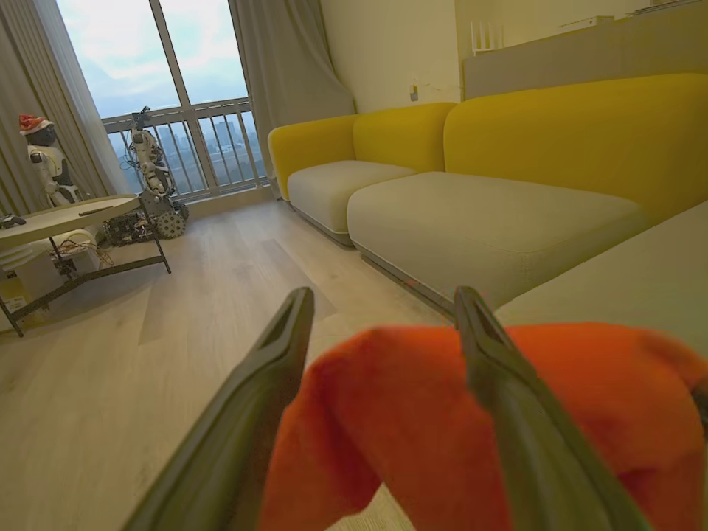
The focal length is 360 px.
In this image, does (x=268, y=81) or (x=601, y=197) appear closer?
(x=601, y=197)

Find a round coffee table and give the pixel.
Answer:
(48, 217)

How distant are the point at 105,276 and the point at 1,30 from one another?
77.70 inches

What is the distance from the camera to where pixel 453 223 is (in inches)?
41.98

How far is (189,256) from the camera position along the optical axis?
95.60 inches

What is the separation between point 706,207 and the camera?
79.7 centimetres

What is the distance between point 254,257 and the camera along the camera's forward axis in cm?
219.9

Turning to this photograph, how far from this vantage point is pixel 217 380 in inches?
46.89

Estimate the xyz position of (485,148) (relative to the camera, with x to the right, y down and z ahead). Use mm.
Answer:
(599, -539, 1579)

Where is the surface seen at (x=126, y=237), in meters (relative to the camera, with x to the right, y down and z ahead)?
(-1.800, -0.230, 3.011)

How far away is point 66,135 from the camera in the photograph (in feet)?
9.520

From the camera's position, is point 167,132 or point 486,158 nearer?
point 486,158

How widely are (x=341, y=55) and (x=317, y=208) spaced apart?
1984 mm

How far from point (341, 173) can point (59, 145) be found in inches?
89.07

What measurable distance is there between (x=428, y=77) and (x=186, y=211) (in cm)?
231.6

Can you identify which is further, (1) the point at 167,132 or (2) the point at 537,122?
(1) the point at 167,132

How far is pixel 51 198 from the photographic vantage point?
2614 mm

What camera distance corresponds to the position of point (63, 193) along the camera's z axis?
2.653 meters
